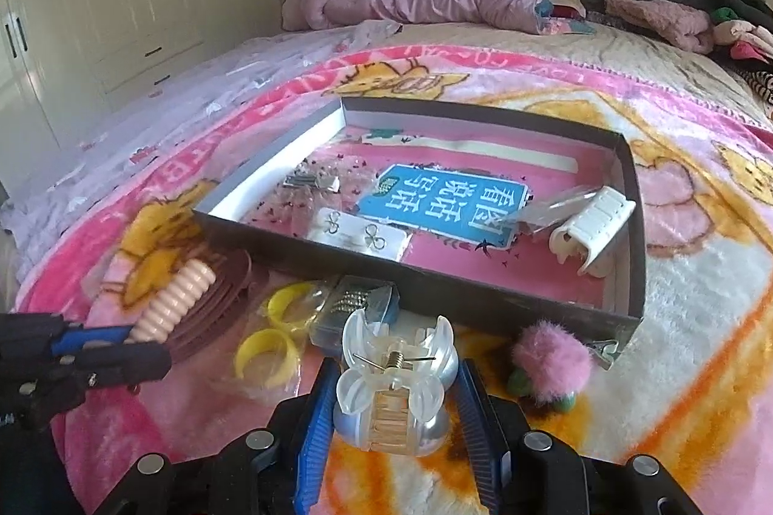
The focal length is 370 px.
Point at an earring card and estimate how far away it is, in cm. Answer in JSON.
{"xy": [359, 238], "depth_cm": 23.4}
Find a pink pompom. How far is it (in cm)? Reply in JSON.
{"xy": [553, 362], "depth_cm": 15.1}
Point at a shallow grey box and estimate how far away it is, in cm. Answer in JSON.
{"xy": [420, 284], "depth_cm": 19.0}
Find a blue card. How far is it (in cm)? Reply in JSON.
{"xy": [450, 201], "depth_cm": 27.6}
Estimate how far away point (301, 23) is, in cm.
133.4
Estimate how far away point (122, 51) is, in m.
1.411
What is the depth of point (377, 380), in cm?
9.9
